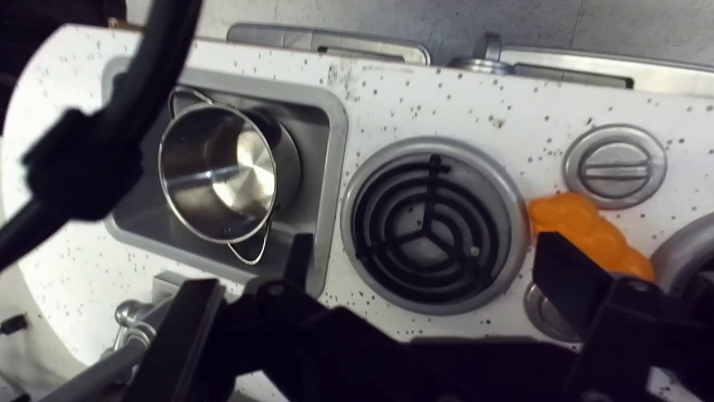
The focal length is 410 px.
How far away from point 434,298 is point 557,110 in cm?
15.5

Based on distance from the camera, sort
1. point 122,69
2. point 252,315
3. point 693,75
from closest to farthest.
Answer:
point 252,315 → point 693,75 → point 122,69

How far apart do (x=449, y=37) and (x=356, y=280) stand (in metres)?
0.641

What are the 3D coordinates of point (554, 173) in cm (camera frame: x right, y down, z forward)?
(12.9, -1.8, 26.8)

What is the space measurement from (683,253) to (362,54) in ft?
1.093

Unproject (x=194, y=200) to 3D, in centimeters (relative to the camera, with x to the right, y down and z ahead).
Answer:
(-16.0, -0.1, 40.4)

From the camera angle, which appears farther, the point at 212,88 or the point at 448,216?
the point at 212,88

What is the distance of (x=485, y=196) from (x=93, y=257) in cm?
42.6

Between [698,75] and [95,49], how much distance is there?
0.537m

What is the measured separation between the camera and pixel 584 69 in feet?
1.198

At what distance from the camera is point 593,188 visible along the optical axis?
0.829 feet

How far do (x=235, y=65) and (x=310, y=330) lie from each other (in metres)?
0.304

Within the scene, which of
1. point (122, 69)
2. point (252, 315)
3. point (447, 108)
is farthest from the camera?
point (122, 69)

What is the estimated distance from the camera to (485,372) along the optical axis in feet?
0.280

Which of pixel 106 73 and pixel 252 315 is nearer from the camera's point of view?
pixel 252 315

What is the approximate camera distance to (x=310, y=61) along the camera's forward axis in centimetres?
31.7

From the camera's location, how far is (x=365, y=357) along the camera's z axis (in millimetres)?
82

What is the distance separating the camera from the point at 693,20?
26.79 inches

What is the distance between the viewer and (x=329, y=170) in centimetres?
32.7

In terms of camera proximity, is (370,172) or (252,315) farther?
(370,172)

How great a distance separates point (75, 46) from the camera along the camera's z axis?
40.5 centimetres

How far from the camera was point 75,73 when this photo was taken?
0.412 metres

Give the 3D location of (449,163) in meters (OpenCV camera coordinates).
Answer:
(0.065, -0.027, 0.286)
